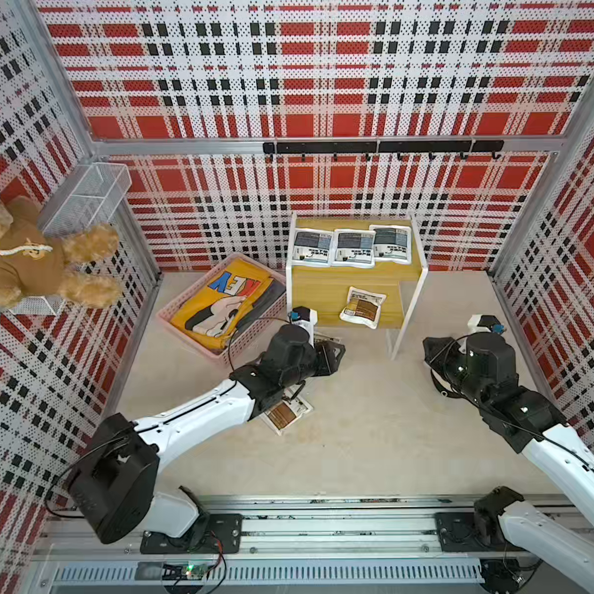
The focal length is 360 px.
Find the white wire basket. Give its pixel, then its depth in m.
(95, 192), 0.900 m
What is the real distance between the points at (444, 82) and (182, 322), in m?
0.890
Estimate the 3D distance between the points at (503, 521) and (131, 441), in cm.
61.5
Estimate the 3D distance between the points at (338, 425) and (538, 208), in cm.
83.2
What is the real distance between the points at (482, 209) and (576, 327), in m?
0.422
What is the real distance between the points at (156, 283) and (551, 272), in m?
1.226
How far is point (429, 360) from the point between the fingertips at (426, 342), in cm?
11.6
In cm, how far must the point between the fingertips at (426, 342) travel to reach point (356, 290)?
26.0
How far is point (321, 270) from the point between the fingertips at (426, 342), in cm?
27.3
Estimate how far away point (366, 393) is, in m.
0.966
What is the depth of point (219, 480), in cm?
83.0
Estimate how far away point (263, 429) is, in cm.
89.2
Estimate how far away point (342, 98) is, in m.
0.848
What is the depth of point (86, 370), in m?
0.912
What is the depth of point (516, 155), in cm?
96.3
